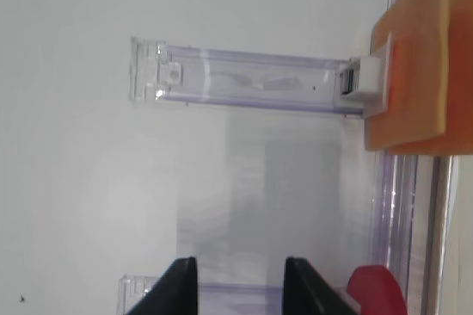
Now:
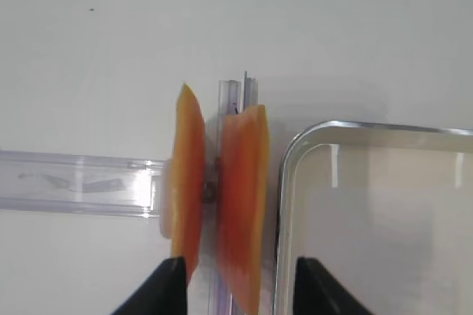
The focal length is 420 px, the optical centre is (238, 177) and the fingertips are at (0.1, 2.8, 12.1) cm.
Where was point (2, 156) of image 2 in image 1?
[191, 53]
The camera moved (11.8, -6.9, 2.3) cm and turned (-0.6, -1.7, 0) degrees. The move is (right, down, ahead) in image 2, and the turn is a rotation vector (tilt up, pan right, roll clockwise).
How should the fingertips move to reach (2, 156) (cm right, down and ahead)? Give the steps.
Match in image 1: (191, 53)
Lens distortion: small
Corrected for the turn = (191, 53) rotated by (0.6, 1.7, 0) degrees = (203, 49)
Shift in x = 203 − 2 = 201 px
Pixels from centre = 203 − 238 = -35 px
Depth = (focal length × move right − pixels from centre × move ahead) / shift = (420 × 11.8 − (-35) × 2.3) / 201 = (4956 − (-80.5)) / 201 = 5036.5 / 201 = 25.1 cm
Right of the camera ≈ -13.9 cm
Down from the camera ≈ -1.2 cm
From the fingertips = (right, down, depth) − fingertips = (-13.9, -1.2, 25.1) − (0.1, 2.8, 12.1) = (-14.0, -4.0, 13.0) cm
Between the fingers? no
